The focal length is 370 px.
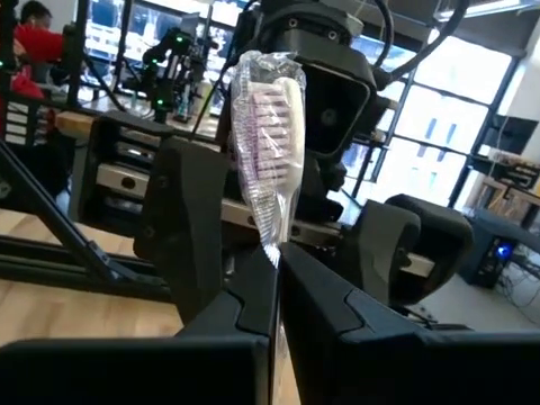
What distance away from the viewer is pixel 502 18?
442.4 centimetres

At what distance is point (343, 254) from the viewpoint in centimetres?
15.8

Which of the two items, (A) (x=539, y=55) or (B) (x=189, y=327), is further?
(A) (x=539, y=55)

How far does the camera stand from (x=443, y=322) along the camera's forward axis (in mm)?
2280

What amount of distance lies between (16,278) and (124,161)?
0.390 metres

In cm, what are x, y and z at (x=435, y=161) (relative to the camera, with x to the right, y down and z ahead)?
(213.1, -53.2, 482.6)

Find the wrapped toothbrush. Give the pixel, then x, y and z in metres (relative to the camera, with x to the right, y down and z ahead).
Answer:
[270,159], at (0.000, -0.013, 0.111)

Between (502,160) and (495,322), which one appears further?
(502,160)

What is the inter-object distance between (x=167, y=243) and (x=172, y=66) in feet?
5.202

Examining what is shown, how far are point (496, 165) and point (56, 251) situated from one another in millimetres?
3949

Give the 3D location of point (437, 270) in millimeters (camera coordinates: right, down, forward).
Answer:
(81, 33, 183)

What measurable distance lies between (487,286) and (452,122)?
8.180 feet

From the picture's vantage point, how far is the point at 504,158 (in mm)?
3529

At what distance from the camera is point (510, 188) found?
128.72 inches

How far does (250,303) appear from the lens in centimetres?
6.9

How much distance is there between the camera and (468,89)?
15.299 feet

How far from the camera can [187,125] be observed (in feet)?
5.250

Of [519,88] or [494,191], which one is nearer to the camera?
[494,191]
